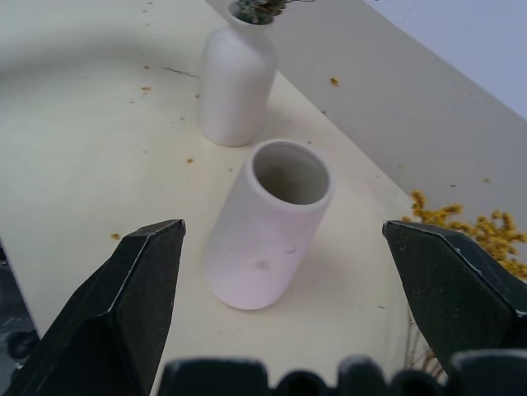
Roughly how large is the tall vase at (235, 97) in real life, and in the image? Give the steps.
True size ≈ 13.4 cm
Opposite edges: (231, 145), (243, 21)
Size in pixels = √((243 - 231)² + (145 - 21)²) = 125 px
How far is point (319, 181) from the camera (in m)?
0.208
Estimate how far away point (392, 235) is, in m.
0.102
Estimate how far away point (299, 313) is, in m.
0.287
